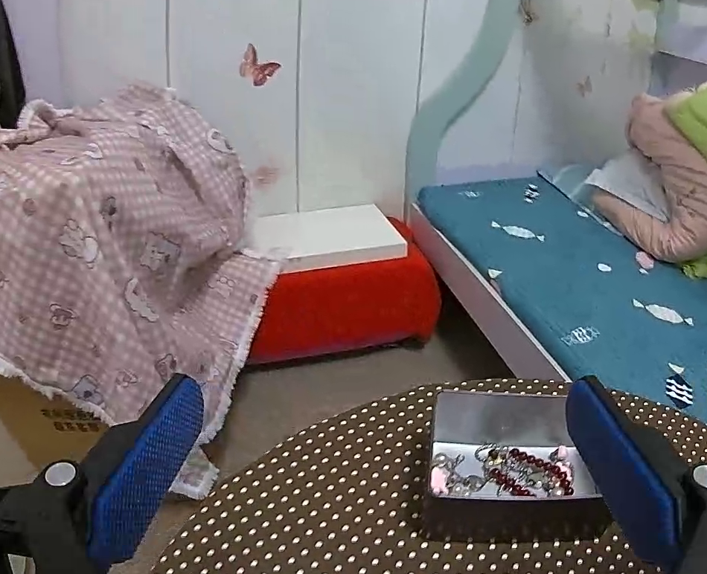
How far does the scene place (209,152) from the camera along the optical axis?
1061 mm

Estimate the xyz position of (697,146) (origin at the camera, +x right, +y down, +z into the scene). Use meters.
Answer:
(1.001, -0.394, 1.008)

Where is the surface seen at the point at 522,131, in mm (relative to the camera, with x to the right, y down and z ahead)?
(630, -575, 1554)

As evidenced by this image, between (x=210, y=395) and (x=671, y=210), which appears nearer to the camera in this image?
(x=210, y=395)

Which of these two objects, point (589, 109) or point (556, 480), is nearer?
point (556, 480)

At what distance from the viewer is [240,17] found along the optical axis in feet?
3.737

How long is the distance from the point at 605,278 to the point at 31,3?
70.24 inches

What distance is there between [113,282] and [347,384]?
2.845ft

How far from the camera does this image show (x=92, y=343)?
2.301 feet

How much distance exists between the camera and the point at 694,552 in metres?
0.046

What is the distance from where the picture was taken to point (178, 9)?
3.522 feet

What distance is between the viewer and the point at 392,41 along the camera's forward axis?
128.3 cm

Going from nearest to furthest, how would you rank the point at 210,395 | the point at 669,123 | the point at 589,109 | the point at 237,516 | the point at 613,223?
the point at 237,516 < the point at 210,395 < the point at 669,123 < the point at 613,223 < the point at 589,109

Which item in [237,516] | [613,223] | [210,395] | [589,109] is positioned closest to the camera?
[237,516]

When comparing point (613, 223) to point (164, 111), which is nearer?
point (164, 111)

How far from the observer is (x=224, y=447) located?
117.0cm

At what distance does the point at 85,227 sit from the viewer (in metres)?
0.610

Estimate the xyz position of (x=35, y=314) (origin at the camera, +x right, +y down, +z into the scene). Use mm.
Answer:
(-550, 59, 650)

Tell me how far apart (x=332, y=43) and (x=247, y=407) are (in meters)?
1.123

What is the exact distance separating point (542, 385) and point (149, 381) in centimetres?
63.8

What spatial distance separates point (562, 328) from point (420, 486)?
72.3cm

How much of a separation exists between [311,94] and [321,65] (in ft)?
0.317

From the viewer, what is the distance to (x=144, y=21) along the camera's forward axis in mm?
1061
